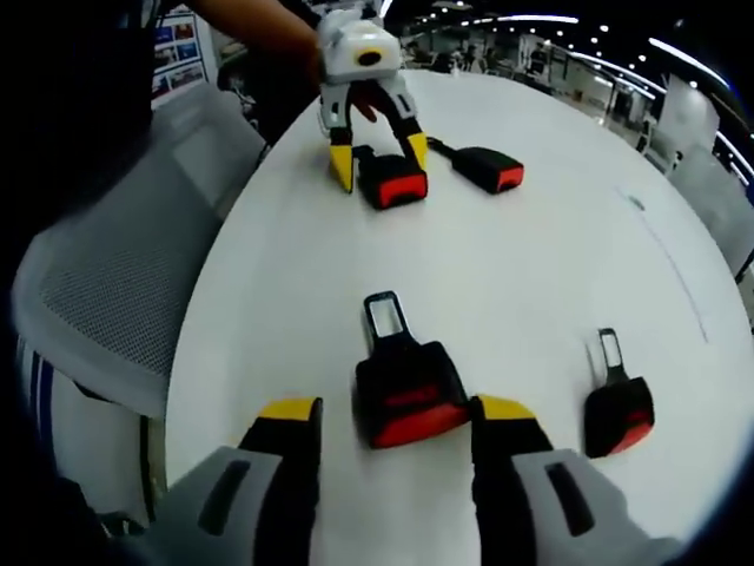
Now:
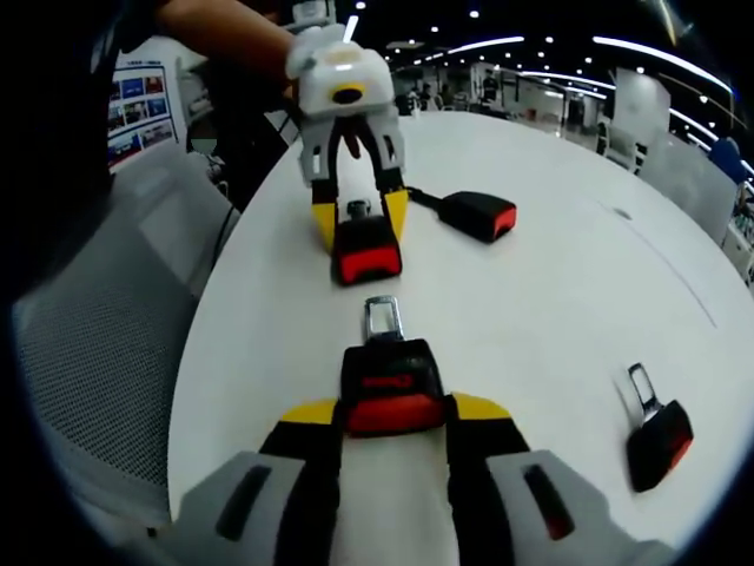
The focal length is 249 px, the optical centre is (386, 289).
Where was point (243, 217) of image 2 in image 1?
[272, 152]
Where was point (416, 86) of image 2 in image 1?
[461, 46]
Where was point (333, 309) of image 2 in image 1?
[343, 229]
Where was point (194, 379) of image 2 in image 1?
[213, 282]
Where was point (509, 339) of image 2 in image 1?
[491, 275]
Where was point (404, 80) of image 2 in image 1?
[449, 39]
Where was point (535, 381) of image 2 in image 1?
[507, 316]
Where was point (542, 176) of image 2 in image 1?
[565, 150]
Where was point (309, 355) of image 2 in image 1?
[316, 263]
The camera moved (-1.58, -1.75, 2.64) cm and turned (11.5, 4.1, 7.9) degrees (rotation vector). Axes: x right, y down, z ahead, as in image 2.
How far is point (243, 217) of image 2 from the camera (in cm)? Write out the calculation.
Match in image 1: (272, 152)
Lens distortion: too large to triangulate
Estimated depth: about 33.8 cm
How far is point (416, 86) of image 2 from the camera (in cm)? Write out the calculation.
Match in image 1: (461, 46)
Lens distortion: too large to triangulate
Estimated depth: about 449.1 cm
